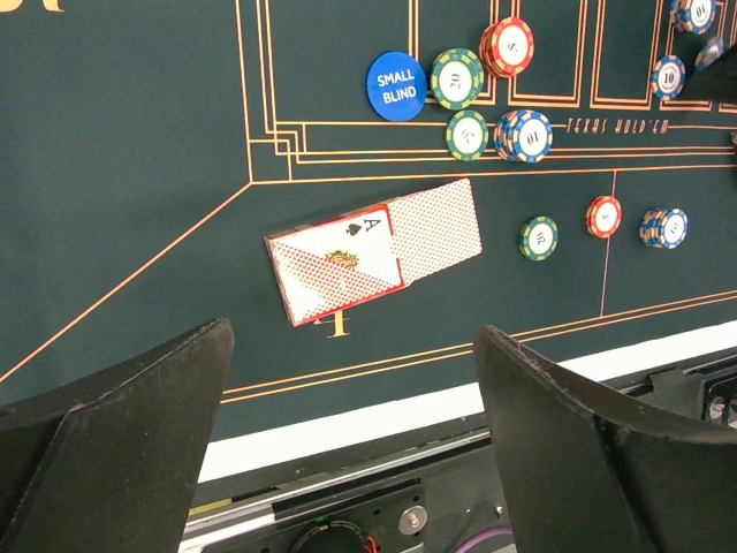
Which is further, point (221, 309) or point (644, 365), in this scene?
point (644, 365)

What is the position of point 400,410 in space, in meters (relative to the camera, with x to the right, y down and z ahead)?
(0.030, 0.114, 0.401)

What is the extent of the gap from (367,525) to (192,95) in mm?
376

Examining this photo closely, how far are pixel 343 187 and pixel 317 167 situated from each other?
25 millimetres

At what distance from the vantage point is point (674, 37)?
16.79 inches

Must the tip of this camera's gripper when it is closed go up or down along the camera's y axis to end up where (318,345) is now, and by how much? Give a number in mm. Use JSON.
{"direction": "down", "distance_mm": 33}

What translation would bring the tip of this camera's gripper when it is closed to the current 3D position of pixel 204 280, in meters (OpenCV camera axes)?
(-0.107, -0.018, 0.164)

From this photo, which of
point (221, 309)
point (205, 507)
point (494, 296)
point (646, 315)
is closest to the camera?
point (221, 309)

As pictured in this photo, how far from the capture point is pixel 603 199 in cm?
42.9

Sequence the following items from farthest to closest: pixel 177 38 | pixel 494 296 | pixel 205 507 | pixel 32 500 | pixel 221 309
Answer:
pixel 494 296
pixel 205 507
pixel 221 309
pixel 177 38
pixel 32 500

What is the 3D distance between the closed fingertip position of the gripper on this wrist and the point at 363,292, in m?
0.185

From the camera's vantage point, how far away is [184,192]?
29.7 cm

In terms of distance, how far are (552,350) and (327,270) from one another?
0.265 m

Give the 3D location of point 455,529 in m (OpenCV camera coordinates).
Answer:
(0.091, 0.251, 0.456)

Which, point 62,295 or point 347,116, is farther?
point 347,116

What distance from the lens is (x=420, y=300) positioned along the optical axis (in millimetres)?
383

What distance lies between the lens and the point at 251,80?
0.297 meters

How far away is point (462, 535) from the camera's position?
0.462 meters

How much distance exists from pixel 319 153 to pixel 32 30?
176 millimetres

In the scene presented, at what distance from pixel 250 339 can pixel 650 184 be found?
0.419 metres

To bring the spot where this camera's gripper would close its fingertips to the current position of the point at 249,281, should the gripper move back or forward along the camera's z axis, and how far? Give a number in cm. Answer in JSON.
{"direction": "forward", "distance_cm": 17.6}

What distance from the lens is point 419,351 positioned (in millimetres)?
394

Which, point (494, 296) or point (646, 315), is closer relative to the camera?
point (494, 296)

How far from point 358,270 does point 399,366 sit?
0.107 meters

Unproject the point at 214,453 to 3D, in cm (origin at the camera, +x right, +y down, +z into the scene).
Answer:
(-11.6, 13.1, 34.4)

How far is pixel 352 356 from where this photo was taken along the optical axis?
0.370m

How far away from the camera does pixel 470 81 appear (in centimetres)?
33.8
